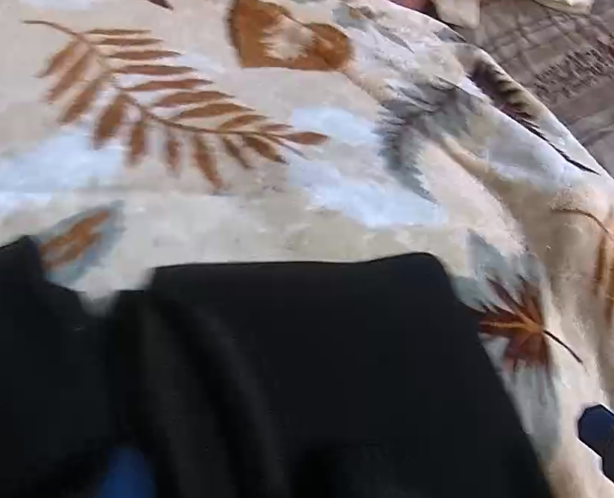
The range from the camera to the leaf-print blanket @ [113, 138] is 19.9 centimeters.
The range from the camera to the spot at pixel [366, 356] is 15.1 centimeters.
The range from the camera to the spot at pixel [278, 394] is 12.7 centimeters.
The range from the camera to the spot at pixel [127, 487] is 8.4 centimeters.
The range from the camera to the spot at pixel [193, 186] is 20.1 centimeters.
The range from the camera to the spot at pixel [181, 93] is 24.0 centimeters.
